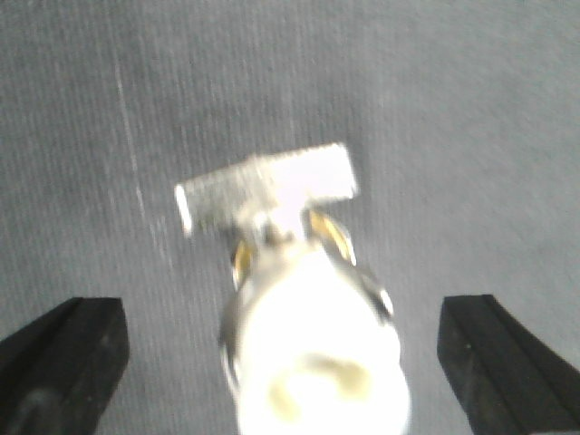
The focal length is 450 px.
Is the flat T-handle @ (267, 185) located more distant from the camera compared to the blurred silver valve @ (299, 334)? Yes.
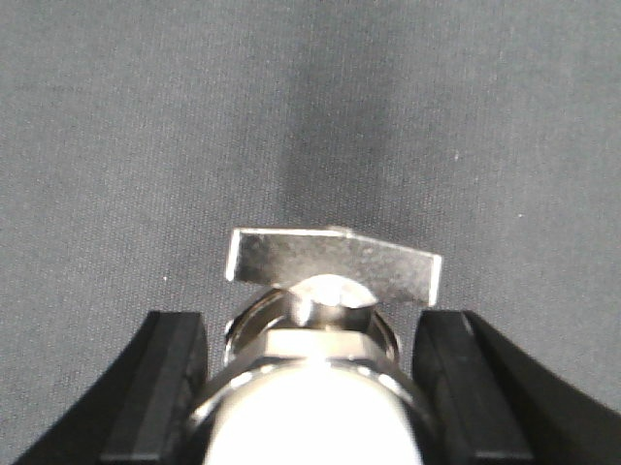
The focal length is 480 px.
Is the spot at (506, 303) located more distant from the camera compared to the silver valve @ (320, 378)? Yes.
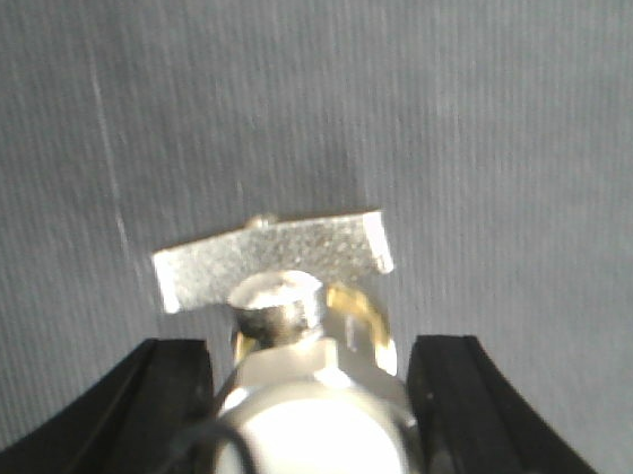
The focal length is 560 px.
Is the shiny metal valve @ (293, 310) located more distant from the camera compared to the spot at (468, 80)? No.
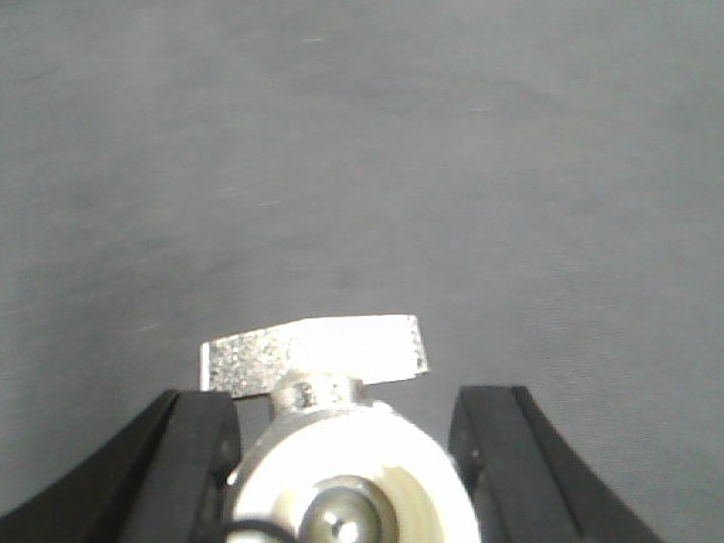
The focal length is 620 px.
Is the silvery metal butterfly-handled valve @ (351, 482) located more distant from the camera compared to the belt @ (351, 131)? No.
